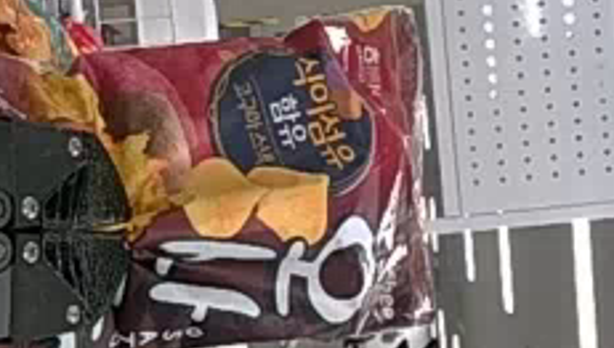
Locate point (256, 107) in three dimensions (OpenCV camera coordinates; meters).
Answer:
(-0.019, -0.025, 0.227)

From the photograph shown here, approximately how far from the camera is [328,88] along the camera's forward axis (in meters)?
0.233

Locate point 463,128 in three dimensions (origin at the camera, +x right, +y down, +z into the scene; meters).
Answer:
(0.157, -0.045, 0.581)

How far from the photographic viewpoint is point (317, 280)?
0.219 meters

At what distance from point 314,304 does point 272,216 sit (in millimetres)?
40

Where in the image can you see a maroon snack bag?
(253, 176)

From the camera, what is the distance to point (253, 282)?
0.692 ft

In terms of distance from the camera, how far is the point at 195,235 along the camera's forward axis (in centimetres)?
20.2

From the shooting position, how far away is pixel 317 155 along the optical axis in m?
0.225

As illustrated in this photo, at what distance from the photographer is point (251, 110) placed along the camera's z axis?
22.6 cm

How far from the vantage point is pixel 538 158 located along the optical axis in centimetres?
57.4

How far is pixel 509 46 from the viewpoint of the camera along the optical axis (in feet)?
1.919
